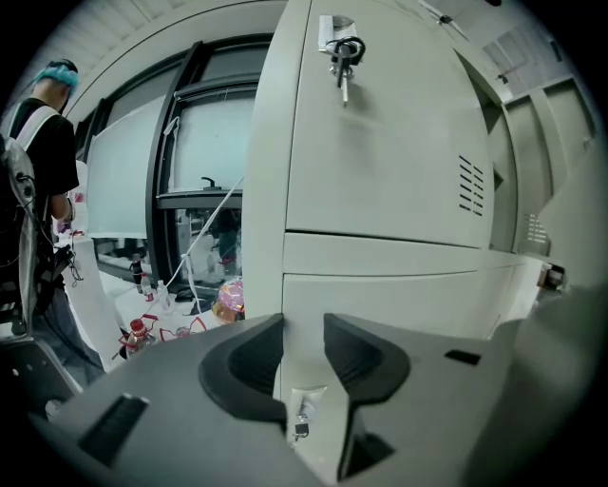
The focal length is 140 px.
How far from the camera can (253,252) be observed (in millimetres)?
97

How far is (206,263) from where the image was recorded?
1145 mm

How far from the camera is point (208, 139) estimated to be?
0.730 meters

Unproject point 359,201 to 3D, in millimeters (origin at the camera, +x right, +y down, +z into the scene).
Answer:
(40, -30, 96)

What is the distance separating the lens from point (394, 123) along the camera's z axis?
86mm

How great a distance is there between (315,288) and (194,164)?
1128 mm

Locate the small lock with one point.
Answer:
(302, 416)

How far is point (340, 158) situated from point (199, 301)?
1.094 m

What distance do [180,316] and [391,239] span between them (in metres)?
1.058

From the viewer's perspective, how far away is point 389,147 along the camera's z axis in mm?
89

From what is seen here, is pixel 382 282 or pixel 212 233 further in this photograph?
pixel 212 233

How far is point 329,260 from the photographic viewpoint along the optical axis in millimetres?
111

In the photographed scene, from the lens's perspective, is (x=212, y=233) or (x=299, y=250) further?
(x=212, y=233)

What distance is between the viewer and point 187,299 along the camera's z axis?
805mm

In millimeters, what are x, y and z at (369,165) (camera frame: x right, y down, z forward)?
(48, -57, 91)

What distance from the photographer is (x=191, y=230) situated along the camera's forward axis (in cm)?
93.9

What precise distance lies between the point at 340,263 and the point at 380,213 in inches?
1.95

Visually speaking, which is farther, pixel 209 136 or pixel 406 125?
pixel 209 136
